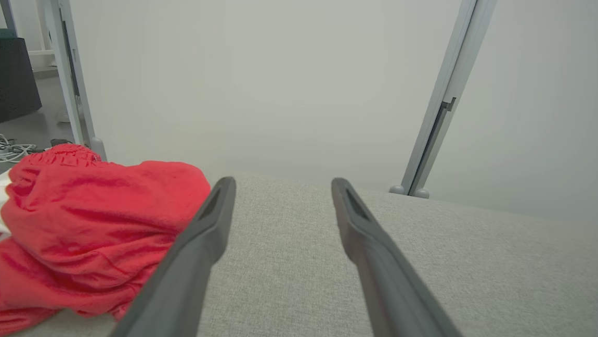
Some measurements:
Q: What distance is pixel [389, 176] from the camera at? Give it in cm.
A: 74.0
Q: Depth-wise, how much farther is pixel [319, 69] than pixel [20, 275]? Give it in cm.
A: 46.7
Q: Could you estimate how far pixel [146, 138] is from the camera? Give it in cm.
A: 78.3
Q: Pixel [245, 12] or pixel [9, 226], which one's closer?
A: pixel [9, 226]
Q: Could you estimate how far pixel [496, 233] is from the camera? Give it in cm.
A: 37.2
Q: Please estimate how far pixel [20, 275] lies from pixel [319, 69]. Give it in cm.
A: 62.4
Q: What distance separates pixel [496, 233] from pixel [389, 176]? Give it in cm.
A: 37.5
